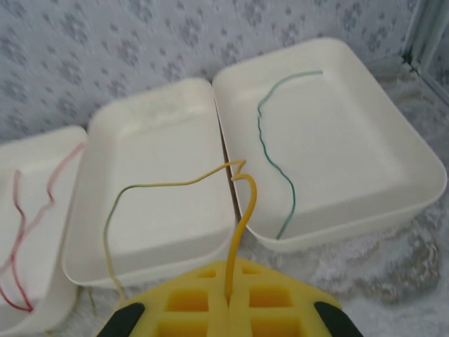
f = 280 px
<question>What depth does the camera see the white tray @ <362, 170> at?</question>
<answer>The depth is 0.429 m.</answer>
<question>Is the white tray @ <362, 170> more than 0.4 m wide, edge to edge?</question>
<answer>No</answer>
